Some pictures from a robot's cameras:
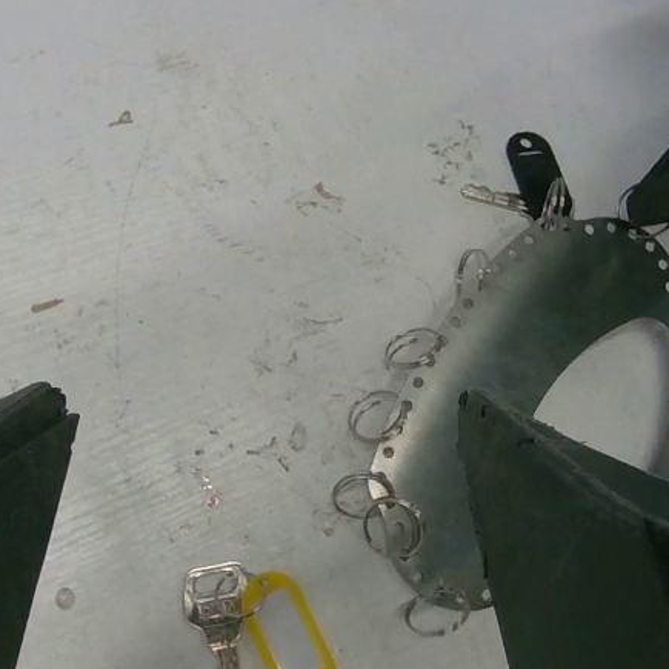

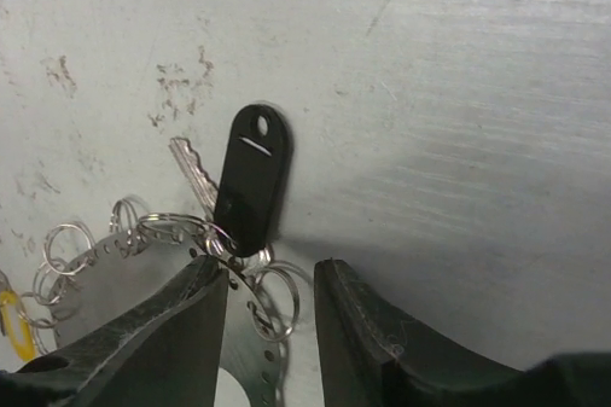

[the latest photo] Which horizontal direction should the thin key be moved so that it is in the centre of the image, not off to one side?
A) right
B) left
A
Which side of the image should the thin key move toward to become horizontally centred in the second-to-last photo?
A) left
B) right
B
